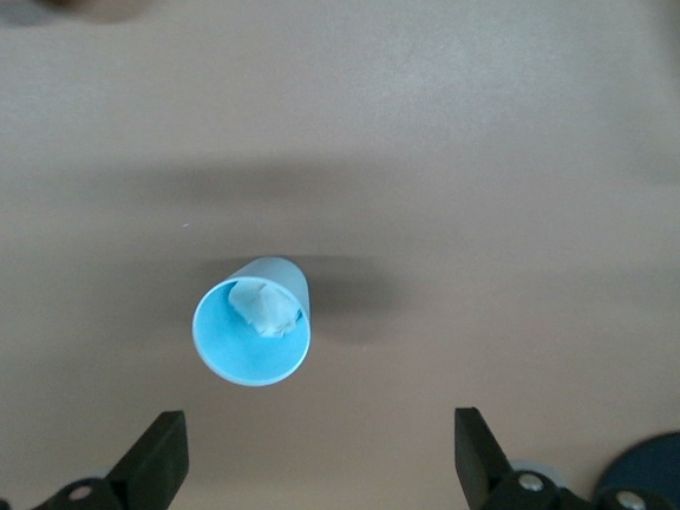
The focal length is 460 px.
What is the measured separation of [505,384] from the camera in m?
0.388

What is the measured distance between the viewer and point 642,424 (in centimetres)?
39.2

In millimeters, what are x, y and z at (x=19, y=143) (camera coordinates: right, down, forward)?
(-245, -85, 351)

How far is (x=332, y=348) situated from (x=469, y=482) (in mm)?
261

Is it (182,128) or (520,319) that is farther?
(520,319)

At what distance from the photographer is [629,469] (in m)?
0.385

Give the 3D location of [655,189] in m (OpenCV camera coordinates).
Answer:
(0.238, -0.049, 0.334)

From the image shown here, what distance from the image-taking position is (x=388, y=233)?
35.6 cm

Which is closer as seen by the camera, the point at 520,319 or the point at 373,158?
the point at 373,158

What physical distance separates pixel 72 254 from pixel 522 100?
0.370 m

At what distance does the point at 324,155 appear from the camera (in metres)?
0.341

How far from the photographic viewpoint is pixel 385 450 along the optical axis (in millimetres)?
413

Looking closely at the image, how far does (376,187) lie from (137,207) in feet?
0.614

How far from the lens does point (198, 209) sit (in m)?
0.359

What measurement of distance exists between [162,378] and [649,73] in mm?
452

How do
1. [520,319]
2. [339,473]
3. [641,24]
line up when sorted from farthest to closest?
[339,473]
[520,319]
[641,24]

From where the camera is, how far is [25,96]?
1.119 feet

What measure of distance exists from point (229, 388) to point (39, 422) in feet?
0.600

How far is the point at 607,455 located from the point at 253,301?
0.342 m

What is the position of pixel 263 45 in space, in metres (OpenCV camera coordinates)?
(-0.054, -0.149, 0.322)

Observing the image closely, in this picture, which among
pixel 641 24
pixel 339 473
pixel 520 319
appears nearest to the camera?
pixel 641 24

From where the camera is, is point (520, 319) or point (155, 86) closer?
point (155, 86)

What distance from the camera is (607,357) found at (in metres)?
0.375
